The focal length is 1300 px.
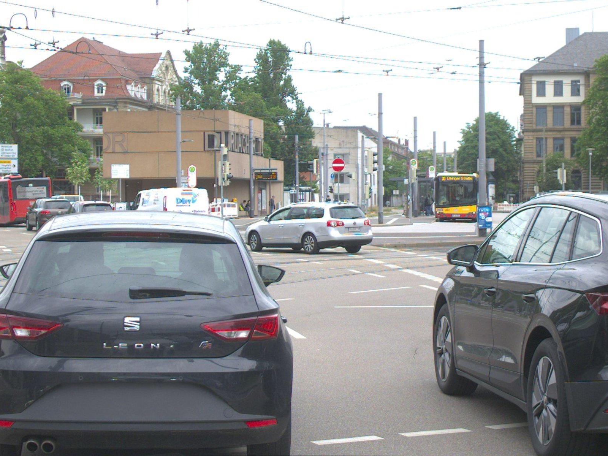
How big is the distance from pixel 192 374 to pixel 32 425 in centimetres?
80

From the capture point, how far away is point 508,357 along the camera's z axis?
876 cm

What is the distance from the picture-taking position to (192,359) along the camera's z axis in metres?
6.29

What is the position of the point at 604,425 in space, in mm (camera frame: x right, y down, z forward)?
(1545, 1007, 6736)

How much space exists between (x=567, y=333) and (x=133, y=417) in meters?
2.60

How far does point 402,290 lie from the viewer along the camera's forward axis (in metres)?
21.8

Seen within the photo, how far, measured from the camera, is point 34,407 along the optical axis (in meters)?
6.23

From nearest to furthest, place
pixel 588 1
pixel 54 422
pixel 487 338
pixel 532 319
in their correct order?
pixel 54 422, pixel 532 319, pixel 487 338, pixel 588 1

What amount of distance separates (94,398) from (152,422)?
30 centimetres

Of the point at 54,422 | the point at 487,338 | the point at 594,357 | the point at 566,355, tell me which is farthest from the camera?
the point at 487,338

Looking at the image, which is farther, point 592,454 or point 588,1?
point 588,1

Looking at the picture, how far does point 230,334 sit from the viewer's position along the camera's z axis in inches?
251

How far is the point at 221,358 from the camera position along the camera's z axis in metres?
6.31

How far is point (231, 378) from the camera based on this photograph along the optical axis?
6317 mm

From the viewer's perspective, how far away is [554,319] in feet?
25.5

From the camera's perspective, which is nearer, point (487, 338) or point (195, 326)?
point (195, 326)

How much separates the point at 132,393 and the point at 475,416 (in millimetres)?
3882

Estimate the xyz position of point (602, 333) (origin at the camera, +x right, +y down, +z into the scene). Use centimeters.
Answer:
(158, 55, 691)

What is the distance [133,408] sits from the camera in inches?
246

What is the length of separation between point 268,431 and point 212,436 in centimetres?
30

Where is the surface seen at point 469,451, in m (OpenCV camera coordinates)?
(1.04, 1.39, 8.19)

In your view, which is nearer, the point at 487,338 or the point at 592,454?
the point at 592,454

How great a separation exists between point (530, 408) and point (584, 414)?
3.24 ft
